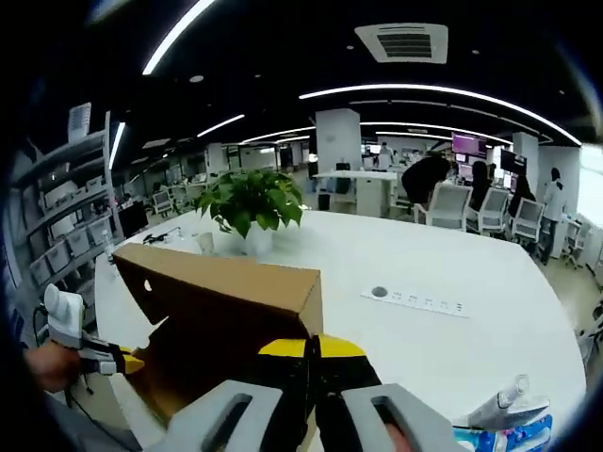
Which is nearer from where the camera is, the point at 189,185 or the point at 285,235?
the point at 285,235

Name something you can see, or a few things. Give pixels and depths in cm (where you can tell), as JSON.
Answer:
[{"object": "lid", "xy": [227, 278]}, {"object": "potted green plant", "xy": [252, 212], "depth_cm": 58.5}, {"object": "socket strip", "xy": [415, 301], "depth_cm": 41.2}]

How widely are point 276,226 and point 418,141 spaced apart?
636.4cm

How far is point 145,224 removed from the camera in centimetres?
192.2

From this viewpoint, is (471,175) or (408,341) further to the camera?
(471,175)

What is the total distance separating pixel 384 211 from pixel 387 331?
10.040 ft

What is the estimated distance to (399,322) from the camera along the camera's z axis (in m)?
0.363

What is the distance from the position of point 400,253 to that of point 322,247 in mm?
279

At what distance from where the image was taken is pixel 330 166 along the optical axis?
211.84 inches

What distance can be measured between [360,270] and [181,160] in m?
6.509

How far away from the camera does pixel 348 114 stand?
4.777 m

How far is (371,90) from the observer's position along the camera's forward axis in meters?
3.560

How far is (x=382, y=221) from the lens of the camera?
93.9cm

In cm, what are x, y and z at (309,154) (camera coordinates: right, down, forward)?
(-4.0, -259.6, 552.3)

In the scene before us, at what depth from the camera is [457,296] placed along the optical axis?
1.310 feet

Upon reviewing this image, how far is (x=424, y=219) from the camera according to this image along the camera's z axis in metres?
1.814

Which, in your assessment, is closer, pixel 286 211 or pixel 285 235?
pixel 286 211

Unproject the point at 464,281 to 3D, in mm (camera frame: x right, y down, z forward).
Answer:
(443, 112, 446)
